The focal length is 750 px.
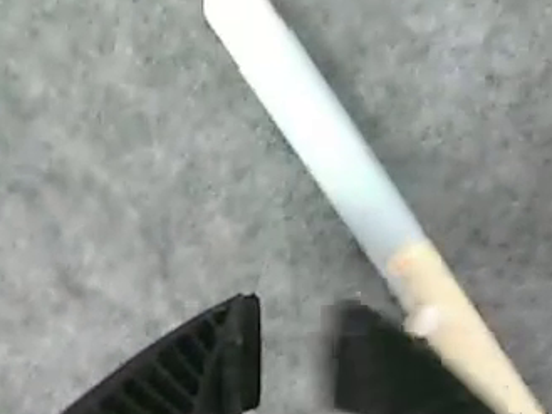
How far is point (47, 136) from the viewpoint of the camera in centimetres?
15.0

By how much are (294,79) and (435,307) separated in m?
0.050

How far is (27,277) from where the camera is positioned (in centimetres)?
15.5

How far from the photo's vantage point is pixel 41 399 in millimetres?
161

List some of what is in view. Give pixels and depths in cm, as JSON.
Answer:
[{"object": "white pen", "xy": [324, 139], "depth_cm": 14.3}]

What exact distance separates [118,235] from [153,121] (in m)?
0.024

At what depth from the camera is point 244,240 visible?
158 mm

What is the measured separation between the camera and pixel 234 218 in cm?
15.6

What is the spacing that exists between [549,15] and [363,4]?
0.039 metres

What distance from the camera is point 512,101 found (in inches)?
6.14

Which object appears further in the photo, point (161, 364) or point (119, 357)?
point (119, 357)

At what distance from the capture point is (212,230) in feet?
0.514

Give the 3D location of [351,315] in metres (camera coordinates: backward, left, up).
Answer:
(-0.128, -0.013, -0.018)

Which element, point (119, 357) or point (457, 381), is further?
point (119, 357)

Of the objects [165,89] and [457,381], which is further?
[165,89]

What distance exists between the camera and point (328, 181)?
0.146 metres

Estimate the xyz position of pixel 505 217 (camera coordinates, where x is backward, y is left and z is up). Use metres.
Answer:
(-0.161, -0.050, -0.002)

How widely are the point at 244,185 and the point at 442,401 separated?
0.219 feet
